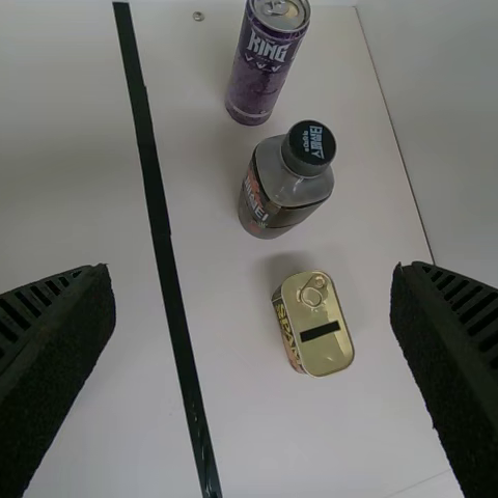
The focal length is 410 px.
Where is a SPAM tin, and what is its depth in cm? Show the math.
Position in the image: (313, 325)
Edge pixels: (295, 274), (329, 375)
Span in the image = √((329 − 295)² + (375 − 274)²) = 107 px
Physical span ≈ 10.1 cm
Depth = focal length × physical span / span in the image = 410 × 10.1 / 107 = 38.7 cm
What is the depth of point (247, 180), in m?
0.371
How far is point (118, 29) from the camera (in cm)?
47.0
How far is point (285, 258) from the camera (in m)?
0.452
